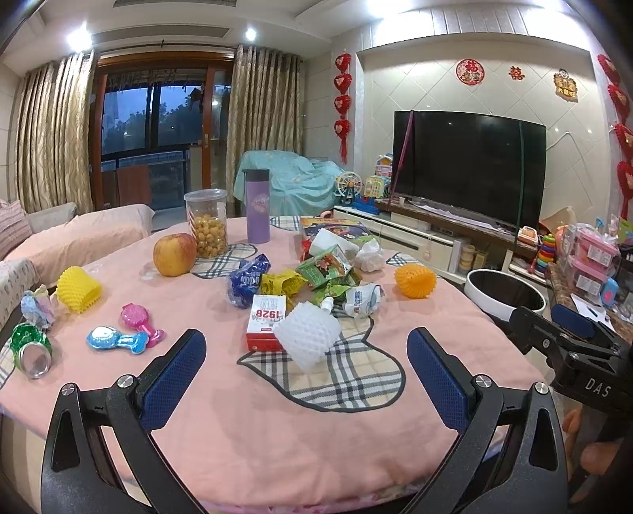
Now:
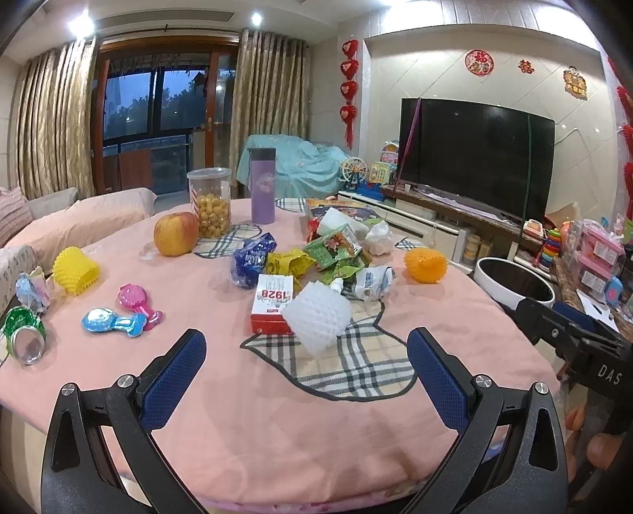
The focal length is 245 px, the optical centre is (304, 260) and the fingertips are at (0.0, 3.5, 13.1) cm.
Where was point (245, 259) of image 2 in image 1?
[241, 280]
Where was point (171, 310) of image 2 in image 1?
[171, 329]
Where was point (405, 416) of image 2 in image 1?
[391, 426]
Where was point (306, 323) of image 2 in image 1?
[296, 341]
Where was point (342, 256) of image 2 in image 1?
[332, 275]
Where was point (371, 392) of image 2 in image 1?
[358, 404]
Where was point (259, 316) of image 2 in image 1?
[254, 334]
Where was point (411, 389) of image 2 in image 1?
[397, 400]
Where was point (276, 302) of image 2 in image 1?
[270, 321]
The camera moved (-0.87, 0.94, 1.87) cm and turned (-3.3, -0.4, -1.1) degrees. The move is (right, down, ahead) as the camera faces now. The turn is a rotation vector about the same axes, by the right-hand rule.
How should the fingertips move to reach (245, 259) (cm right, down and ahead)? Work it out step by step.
In image 1: (241, 280)
Lens distortion: small
With the camera's turn undone = (241, 280) rotated by (3.3, 0.4, 1.1) degrees = (243, 265)
Shift in y = 265 - 259 = 6 px, too small to triangulate
Depth by eye ≈ 33.3 cm
Right of the camera = (x - centre x) · depth / focal length = (245 - 304) · 33.3 / 245 = -8.0 cm
Down from the camera = (y - centre y) · depth / focal length = (259 - 260) · 33.3 / 245 = -0.1 cm
Offset = (right, down, depth) - fingertips = (-8.0, -0.1, 33.3) - (0.0, 3.5, 13.1) = (-8.0, -3.6, 20.2) cm
Between the fingers? no
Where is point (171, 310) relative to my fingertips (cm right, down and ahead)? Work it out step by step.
In image 1: (171, 329)
Lens distortion: too large to triangulate
Depth by eye ≈ 28.1 cm
Right of the camera ≈ -17.4 cm
Down from the camera ≈ 6.6 cm
Offset = (right, down, depth) - fingertips = (-17.4, 6.6, 28.1) - (0.0, 3.5, 13.1) = (-17.4, 3.1, 15.0) cm
Between the fingers? no
